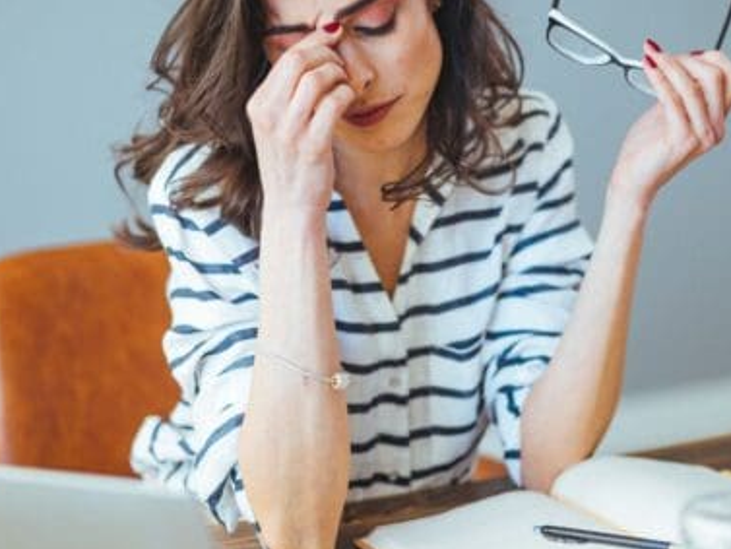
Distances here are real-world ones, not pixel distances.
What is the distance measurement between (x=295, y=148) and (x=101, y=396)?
608mm

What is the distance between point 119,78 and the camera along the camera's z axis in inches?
126

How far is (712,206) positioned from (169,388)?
2041 mm

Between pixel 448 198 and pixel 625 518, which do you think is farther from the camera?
pixel 448 198

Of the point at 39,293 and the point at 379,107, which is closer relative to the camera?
the point at 379,107

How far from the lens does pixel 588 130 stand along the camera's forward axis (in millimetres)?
3603

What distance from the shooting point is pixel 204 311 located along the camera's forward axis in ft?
5.42

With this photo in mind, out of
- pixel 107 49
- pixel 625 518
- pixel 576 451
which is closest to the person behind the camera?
pixel 625 518

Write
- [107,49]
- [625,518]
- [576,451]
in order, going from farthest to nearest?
[107,49], [576,451], [625,518]

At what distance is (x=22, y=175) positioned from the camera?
124 inches

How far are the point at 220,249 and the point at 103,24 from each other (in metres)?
1.61

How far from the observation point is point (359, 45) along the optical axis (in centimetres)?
163

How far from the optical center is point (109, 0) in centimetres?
316

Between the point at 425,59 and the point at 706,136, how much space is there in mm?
280

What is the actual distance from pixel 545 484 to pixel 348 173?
37cm

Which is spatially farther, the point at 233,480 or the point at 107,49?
the point at 107,49

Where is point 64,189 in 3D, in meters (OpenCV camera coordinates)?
(-0.54, -0.15, 3.21)

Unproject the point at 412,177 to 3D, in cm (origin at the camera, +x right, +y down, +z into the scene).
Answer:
(5, -10, 178)

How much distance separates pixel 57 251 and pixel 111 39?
1.23 m

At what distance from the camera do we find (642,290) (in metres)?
3.77

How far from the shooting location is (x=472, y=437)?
72.5 inches

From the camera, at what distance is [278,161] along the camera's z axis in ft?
5.01

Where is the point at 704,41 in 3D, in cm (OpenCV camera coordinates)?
(73, -50, 371)
